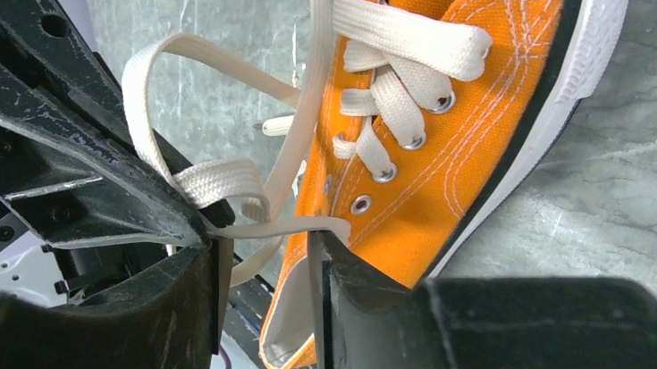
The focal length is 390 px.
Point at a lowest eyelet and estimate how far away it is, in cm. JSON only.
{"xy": [360, 205], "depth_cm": 14.8}
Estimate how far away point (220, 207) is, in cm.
10.5
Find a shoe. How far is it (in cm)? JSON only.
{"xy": [471, 56], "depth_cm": 10.0}
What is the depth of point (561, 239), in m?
0.143
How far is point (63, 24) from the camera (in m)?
0.120
